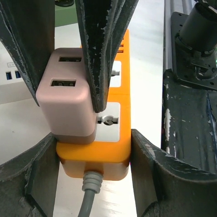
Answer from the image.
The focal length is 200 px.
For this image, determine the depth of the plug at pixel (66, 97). 8.9 cm
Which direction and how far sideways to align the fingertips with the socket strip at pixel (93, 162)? 0.1 cm left
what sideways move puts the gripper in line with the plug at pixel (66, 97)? 1.3 cm left
